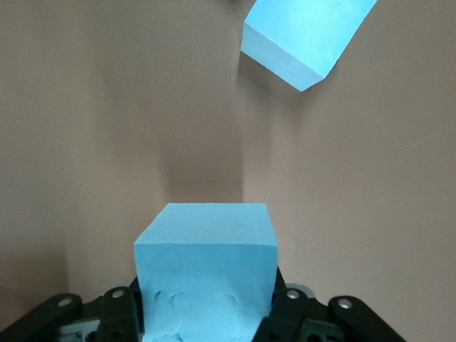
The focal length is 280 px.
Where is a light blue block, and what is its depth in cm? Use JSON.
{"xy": [206, 256], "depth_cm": 11.4}
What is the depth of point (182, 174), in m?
0.238
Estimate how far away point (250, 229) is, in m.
0.131
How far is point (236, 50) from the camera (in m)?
0.223
